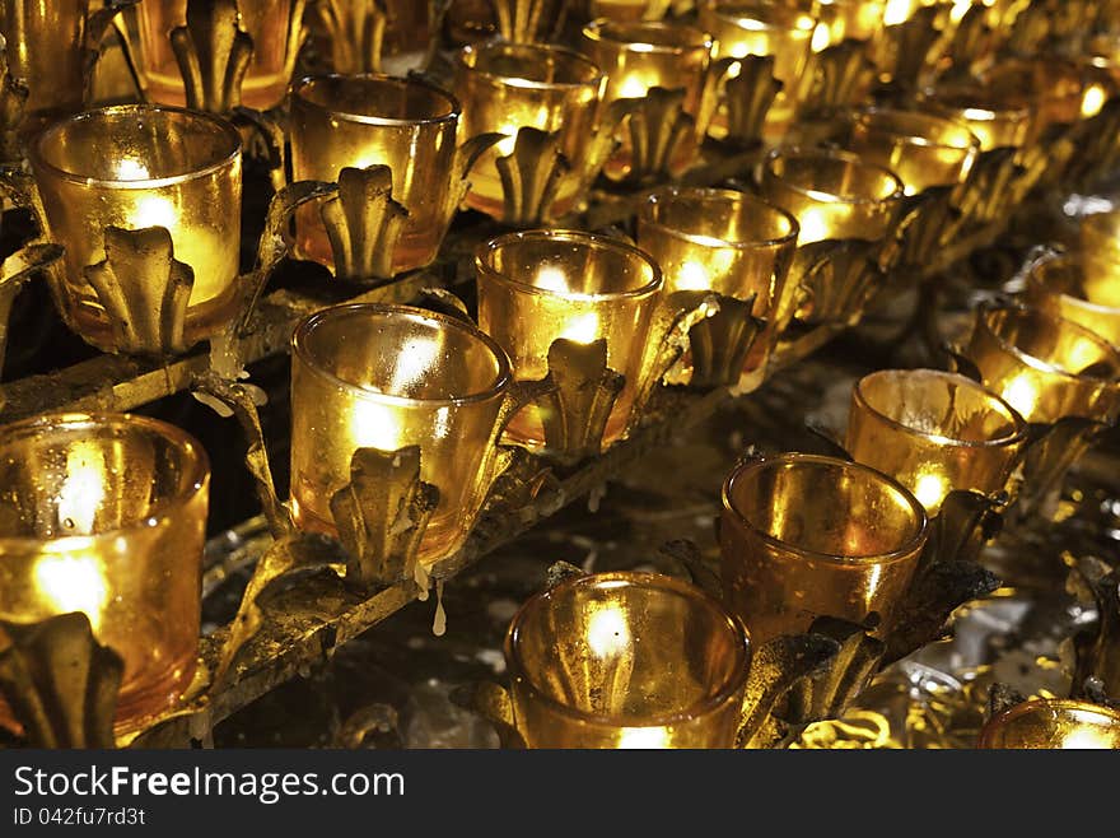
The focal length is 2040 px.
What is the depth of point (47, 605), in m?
0.420
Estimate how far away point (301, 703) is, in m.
0.667
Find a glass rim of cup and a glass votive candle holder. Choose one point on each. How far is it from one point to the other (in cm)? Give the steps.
Glass rim of cup: pixel (633, 581), depth: about 48.3 cm
Glass votive candle holder: pixel (396, 410), depth: about 46.8 cm
Difference in the image plane: about 6.8 cm
Depth difference = 48.3 - 46.8 = 1.5 cm
Total distance = sqrt(difference in the image plane^2 + depth difference^2) = sqrt(6.8^2 + 1.5^2) = 7.0 cm
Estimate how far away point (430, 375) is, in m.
0.514
